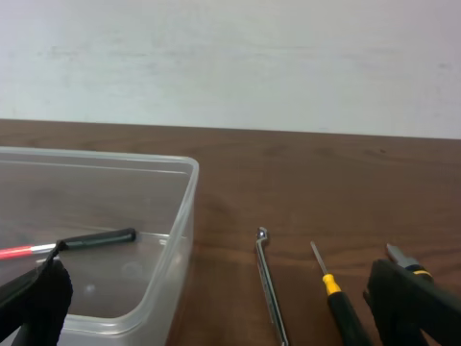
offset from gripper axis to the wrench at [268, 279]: right by 5.0cm, down by 15.1cm
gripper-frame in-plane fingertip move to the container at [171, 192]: left by 4.8cm, down by 8.4cm
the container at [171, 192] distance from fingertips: 23.6cm
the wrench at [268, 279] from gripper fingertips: 22.7cm
